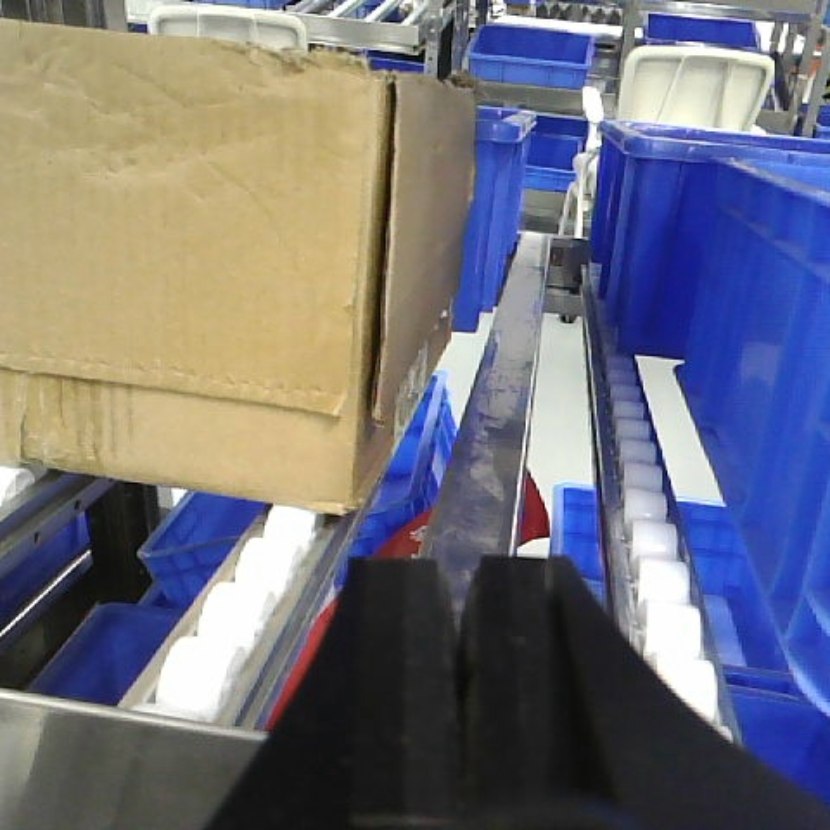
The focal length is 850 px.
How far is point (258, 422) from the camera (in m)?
0.387
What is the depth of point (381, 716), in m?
0.080
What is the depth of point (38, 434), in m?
0.405
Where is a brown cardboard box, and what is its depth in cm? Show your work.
Pixel: (182, 249)
Endpoints: (145, 481), (194, 39)
Size in pixels = √((194 − 145)² + (481 − 39)²) = 445 px
Actual size ≈ 19.9 cm
Depth = focal length × actual size ÷ size in pixels = 850 × 19.9 ÷ 445 = 38.0 cm
